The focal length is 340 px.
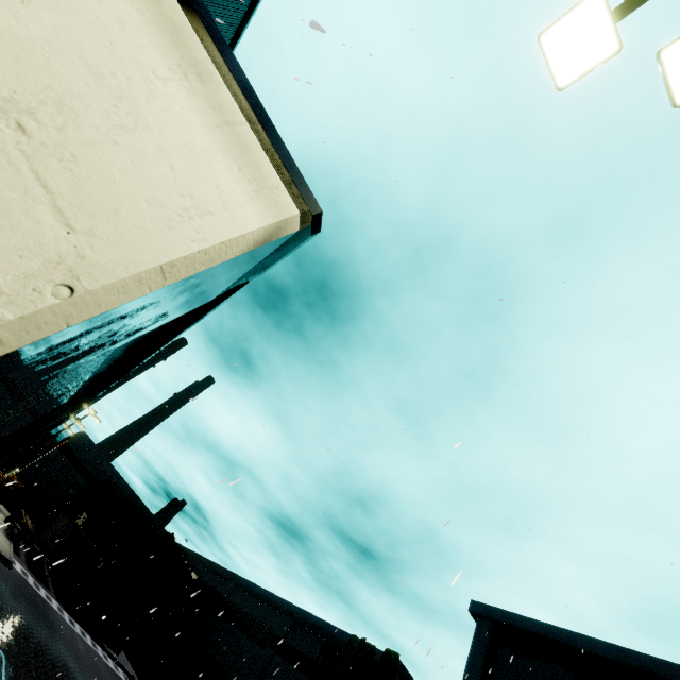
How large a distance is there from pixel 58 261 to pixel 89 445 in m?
61.4

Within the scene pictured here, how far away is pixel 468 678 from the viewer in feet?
63.9

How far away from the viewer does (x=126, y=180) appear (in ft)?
3.13

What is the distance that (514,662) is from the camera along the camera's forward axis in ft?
63.7

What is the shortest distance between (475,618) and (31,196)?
29.9 metres

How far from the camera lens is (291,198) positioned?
4.51ft

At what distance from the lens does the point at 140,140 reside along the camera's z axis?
1008 mm

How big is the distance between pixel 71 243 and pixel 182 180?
1.29 ft

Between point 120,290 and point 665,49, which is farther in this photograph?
point 665,49

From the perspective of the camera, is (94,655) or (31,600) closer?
(31,600)

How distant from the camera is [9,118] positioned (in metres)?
0.80

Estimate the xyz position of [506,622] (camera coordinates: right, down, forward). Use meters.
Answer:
(10.06, 17.06, 20.56)

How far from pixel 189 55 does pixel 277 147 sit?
1.33ft

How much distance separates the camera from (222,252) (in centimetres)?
113

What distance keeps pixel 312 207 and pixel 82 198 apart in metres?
0.77

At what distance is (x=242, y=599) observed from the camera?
114 ft

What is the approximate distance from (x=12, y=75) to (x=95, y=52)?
0.84 feet

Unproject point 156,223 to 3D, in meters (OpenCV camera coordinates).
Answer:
(-0.53, -0.34, 0.98)

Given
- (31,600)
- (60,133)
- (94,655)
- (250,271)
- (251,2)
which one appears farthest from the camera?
(94,655)

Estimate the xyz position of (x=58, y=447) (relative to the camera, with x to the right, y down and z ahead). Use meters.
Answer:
(-38.41, 14.74, 46.47)

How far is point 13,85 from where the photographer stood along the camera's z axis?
825mm

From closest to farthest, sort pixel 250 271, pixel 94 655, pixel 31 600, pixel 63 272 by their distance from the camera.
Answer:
pixel 63 272, pixel 250 271, pixel 31 600, pixel 94 655

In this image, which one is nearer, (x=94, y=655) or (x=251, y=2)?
(x=251, y=2)
